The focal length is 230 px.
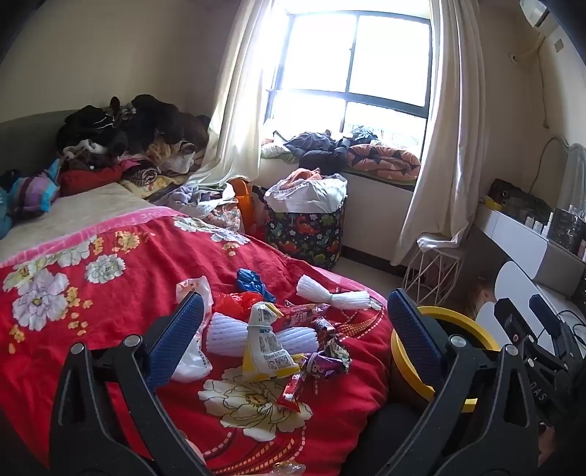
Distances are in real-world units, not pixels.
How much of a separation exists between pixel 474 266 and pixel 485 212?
44.9 centimetres

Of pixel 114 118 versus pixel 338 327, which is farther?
pixel 114 118

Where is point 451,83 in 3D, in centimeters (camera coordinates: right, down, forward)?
(99.0, -93.3, 90.1)

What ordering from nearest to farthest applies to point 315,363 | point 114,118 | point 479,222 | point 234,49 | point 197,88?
point 315,363 → point 479,222 → point 114,118 → point 234,49 → point 197,88

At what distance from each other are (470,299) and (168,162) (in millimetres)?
2303

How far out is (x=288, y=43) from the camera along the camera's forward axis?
6.913ft

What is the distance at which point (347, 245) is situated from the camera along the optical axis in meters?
1.710

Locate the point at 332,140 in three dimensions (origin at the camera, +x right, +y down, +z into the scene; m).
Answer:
(0.311, -0.730, 1.647)

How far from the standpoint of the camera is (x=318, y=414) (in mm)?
197

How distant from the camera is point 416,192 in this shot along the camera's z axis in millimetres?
1216

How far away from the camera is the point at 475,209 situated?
1.056 meters

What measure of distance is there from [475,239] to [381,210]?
28.77 inches

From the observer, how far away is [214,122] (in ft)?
5.659

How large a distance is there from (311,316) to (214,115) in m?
1.949

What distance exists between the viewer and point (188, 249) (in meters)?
0.498

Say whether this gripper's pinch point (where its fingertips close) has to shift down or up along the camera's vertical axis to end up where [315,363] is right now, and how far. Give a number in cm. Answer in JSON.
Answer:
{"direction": "down", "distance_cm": 12.0}

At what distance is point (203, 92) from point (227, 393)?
2.651m

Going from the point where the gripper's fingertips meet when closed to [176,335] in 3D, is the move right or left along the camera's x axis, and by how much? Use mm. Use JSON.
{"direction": "left", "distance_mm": 47}

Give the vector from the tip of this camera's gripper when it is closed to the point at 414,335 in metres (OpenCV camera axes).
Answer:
(0.051, 0.008, -0.053)

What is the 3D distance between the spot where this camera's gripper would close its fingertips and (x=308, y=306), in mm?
273

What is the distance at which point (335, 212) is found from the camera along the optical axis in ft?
4.341

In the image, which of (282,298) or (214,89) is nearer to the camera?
(282,298)

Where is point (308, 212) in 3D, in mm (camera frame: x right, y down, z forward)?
(89, -116, 1265)

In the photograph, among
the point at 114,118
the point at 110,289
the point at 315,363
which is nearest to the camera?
the point at 315,363

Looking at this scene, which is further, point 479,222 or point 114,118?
point 114,118

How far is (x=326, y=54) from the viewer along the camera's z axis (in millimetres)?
1964

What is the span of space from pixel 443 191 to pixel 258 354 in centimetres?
139.8
